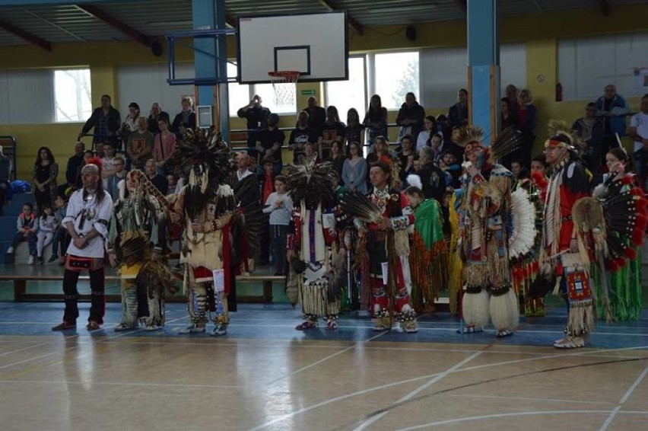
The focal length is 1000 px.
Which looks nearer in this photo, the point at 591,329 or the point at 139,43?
the point at 591,329

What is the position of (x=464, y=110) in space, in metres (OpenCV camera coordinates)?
(2.08, -1.56, 14.73)

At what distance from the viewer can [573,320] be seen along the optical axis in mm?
7594

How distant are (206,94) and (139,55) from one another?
23.8 feet

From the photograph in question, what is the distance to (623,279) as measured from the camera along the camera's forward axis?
895cm

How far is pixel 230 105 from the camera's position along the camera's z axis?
19.6m

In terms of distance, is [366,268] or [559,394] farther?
[366,268]

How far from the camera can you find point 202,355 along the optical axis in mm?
7914

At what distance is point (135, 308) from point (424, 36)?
10631 millimetres

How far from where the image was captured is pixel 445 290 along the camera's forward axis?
35.0ft

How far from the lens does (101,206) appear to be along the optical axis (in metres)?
9.36

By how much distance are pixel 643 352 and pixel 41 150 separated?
12.4 m

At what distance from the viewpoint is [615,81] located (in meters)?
17.2

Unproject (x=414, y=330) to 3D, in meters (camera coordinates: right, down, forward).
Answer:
(0.79, 1.00, 8.68)

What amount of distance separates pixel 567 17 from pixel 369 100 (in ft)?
13.2

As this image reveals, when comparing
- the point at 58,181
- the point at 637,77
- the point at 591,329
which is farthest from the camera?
the point at 58,181

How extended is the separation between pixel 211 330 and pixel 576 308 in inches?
133

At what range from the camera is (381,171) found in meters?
8.69

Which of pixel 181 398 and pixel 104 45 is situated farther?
pixel 104 45

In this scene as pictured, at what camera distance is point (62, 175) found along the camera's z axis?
65.9ft

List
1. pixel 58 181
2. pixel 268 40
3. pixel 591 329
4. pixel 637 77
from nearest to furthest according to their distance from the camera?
1. pixel 591 329
2. pixel 268 40
3. pixel 637 77
4. pixel 58 181

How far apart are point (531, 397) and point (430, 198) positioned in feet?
17.5

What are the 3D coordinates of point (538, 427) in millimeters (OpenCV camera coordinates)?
(1156, 1140, 5359)
